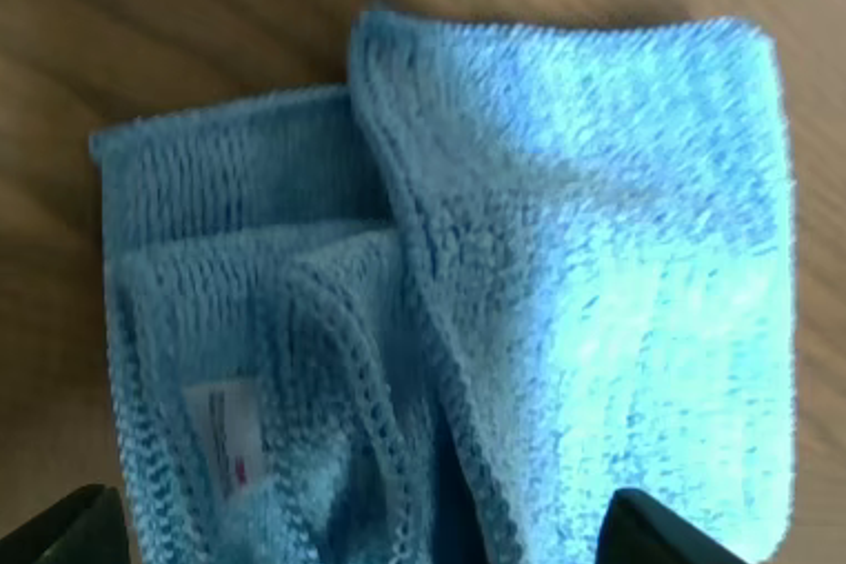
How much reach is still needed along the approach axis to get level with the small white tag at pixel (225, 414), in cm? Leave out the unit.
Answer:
1.8
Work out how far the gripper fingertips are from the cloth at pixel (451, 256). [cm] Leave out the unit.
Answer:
4.6
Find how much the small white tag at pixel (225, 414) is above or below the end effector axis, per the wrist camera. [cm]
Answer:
up 0.4
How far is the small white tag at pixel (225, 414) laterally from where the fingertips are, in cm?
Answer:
left 1.9
